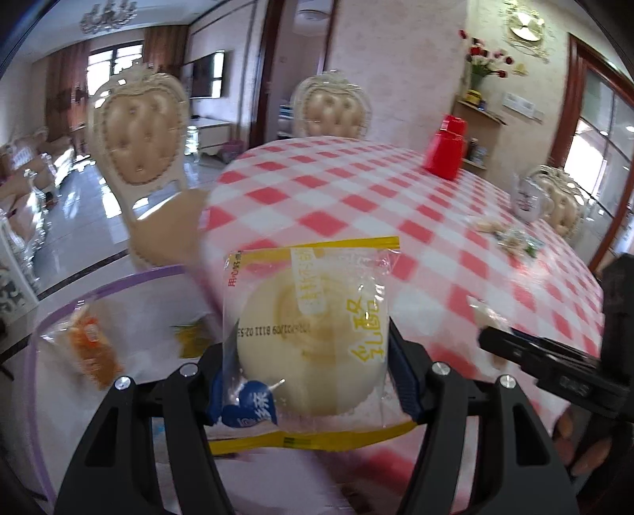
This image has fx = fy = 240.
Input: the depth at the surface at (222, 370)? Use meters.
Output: 0.079
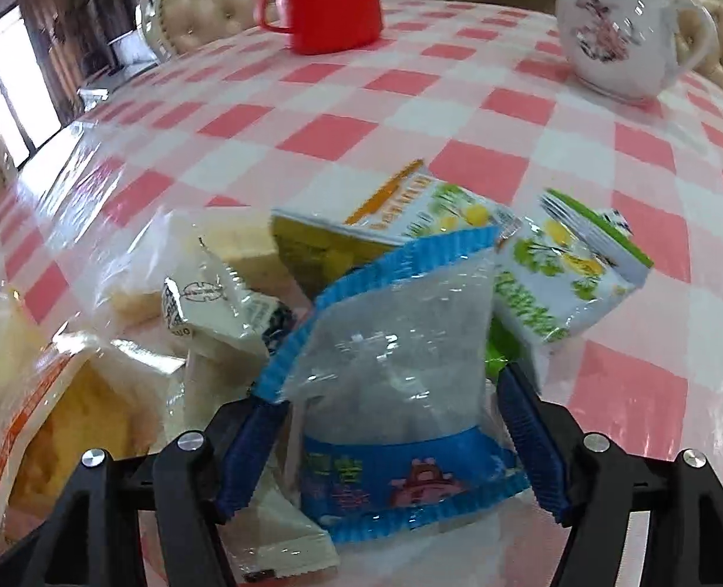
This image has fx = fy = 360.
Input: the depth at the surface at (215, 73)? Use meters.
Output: 0.415
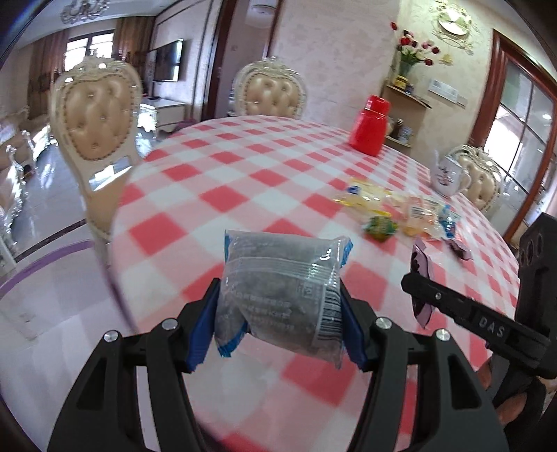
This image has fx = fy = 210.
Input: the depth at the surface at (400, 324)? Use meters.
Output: 0.193
